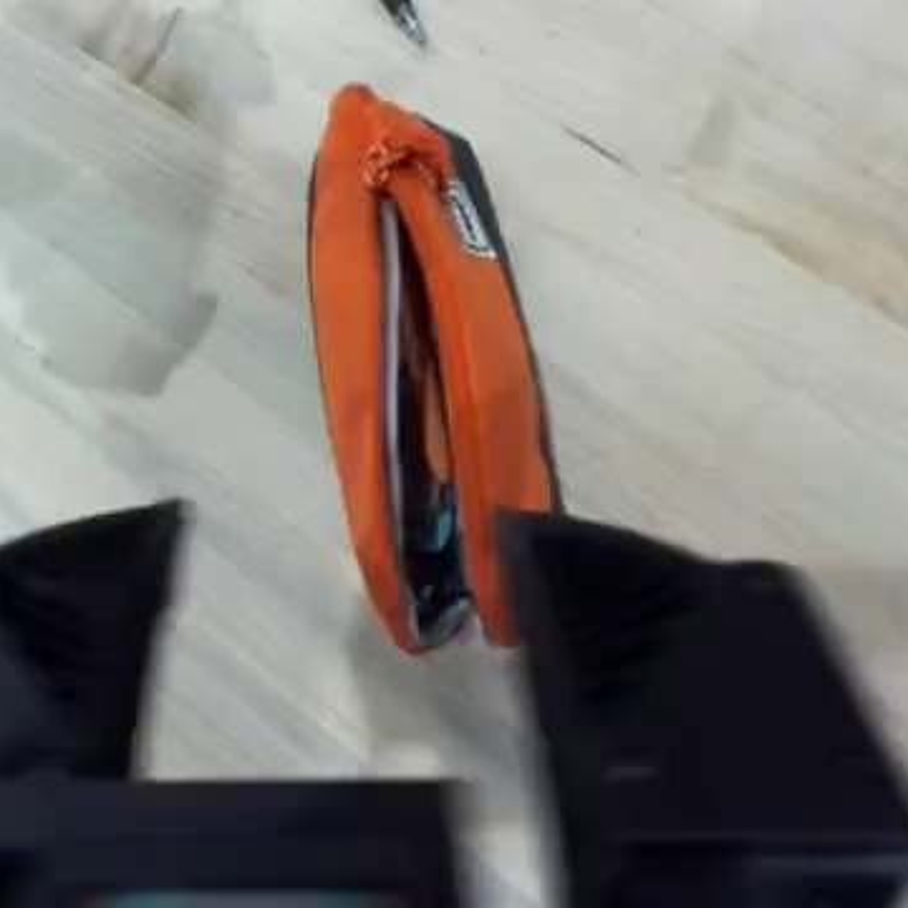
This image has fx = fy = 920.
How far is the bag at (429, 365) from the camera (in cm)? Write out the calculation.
True size ≈ 8.1 cm
Edges: (323, 387), (528, 345)
Size in pixels = √((528 − 323)² + (387 − 345)²) = 209 px
Distance from the camera = focal length × true size / size in pixels = 920 × 8.1 / 209 = 35.7 cm
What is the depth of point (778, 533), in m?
0.38
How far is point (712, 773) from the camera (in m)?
0.11
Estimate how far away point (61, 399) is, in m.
0.46
